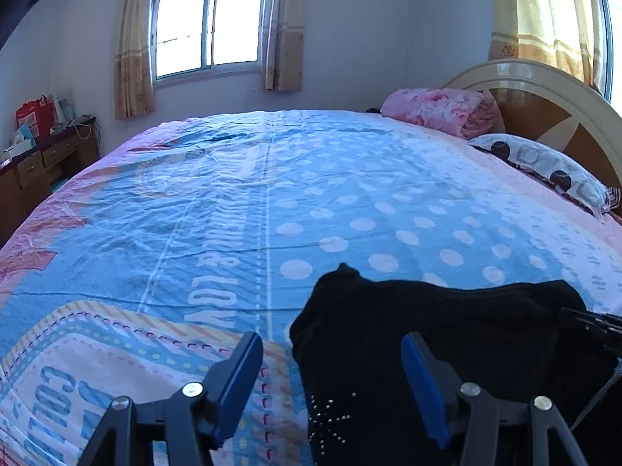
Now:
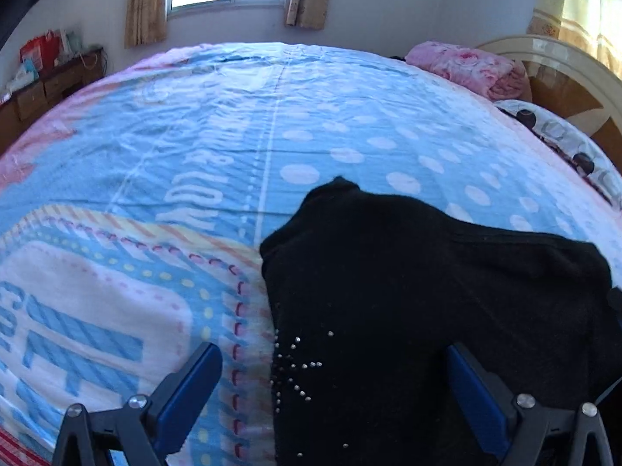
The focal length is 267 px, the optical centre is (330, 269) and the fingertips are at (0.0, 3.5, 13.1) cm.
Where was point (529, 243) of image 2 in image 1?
[501, 296]
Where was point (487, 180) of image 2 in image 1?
[460, 238]
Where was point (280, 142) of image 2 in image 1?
[276, 238]
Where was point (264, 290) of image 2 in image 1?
[283, 371]
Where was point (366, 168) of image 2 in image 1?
[350, 254]
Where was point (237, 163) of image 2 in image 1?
[243, 264]
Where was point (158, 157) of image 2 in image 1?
[173, 258]
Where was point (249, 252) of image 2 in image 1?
[266, 344]
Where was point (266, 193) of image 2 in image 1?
[271, 291]
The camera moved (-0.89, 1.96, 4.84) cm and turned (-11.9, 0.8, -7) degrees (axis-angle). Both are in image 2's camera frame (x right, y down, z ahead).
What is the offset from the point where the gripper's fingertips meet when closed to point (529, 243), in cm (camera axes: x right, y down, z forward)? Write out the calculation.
Match in image 1: (501, 296)
Lens distortion: too large to triangulate
Depth by eye ≈ 13.7 cm
Right of the camera ≈ 12.9 cm
Down from the camera ≈ -1.7 cm
From the fingertips = (right, down, depth) − fingertips = (12.9, -1.7, 13.7) − (0.0, 3.5, 13.1) = (12.9, -5.2, 0.6) cm
Is that point where the fingertips would close? no
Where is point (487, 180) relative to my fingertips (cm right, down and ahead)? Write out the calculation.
Match in image 1: (460, 238)
Lens distortion: too large to triangulate
Depth by eye ≈ 26.0 cm
Right of the camera ≈ 18.4 cm
Down from the camera ≈ -10.5 cm
From the fingertips = (right, down, depth) − fingertips = (18.4, -10.5, 26.0) − (0.0, 3.5, 13.1) = (18.4, -14.0, 12.9) cm
Is that point where the fingertips would close? no
